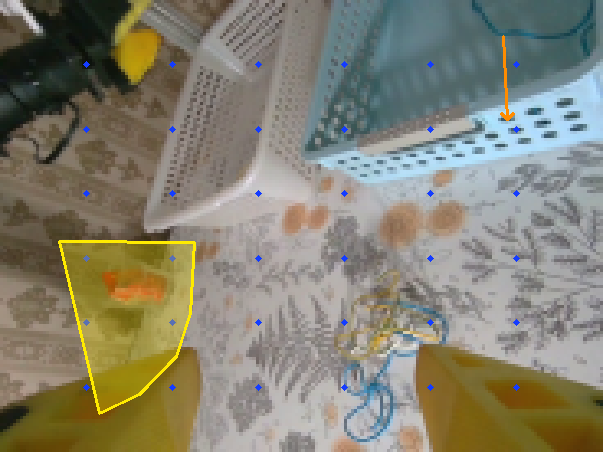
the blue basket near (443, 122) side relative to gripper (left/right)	Right.
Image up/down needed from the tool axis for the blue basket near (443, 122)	Up.
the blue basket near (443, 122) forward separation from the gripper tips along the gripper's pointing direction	15.2 cm.
